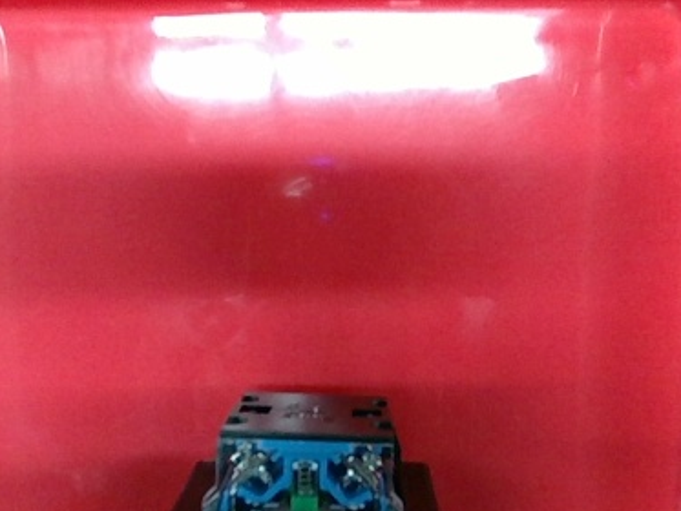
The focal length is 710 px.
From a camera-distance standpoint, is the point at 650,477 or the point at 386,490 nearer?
the point at 386,490

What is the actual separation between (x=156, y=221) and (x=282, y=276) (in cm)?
3.1

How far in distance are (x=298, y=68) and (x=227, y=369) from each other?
0.231ft

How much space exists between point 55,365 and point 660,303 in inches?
5.55

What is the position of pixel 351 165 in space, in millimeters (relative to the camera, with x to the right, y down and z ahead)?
(3, -20, 157)

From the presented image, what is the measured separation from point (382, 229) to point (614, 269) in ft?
0.179

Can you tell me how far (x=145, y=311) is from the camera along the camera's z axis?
16.3cm

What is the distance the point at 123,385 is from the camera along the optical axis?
0.166 metres

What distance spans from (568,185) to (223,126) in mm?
78

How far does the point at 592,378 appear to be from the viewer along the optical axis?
166mm

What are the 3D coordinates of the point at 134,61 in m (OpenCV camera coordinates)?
(-0.045, -0.042, 0.153)

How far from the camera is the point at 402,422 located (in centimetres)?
16.8

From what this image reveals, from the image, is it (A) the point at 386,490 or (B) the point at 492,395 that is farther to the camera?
(B) the point at 492,395

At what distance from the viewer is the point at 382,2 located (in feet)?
0.495

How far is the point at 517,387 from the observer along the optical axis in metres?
0.166

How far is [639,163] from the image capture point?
158 millimetres

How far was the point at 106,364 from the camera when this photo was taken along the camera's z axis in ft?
0.541

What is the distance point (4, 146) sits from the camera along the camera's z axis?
0.156 m

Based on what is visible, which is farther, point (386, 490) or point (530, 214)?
point (530, 214)

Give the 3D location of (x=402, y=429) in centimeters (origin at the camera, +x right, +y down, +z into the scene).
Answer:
(1.5, 4.1, 16.8)
